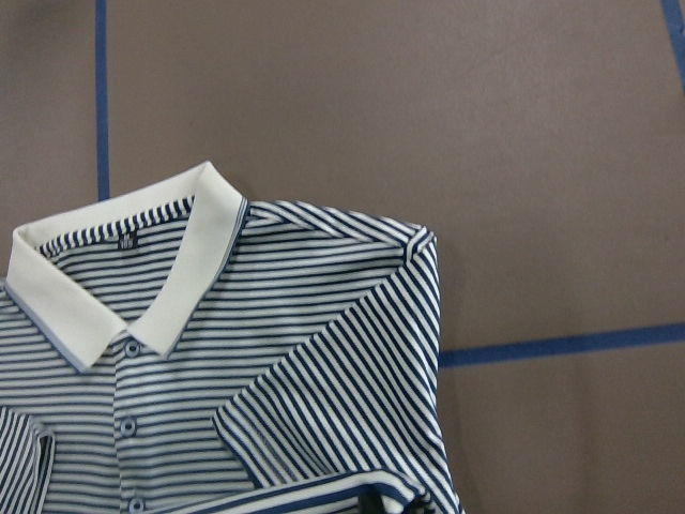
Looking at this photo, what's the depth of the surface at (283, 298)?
Depth: 31.7 cm.
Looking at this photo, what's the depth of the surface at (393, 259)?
Depth: 30.0 cm.
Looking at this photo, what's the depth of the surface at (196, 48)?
Depth: 37.3 cm.
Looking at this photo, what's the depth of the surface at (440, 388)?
Depth: 29.4 cm.
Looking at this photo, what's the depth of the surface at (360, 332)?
Depth: 29.6 cm.
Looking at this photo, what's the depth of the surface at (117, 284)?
Depth: 34.8 cm.
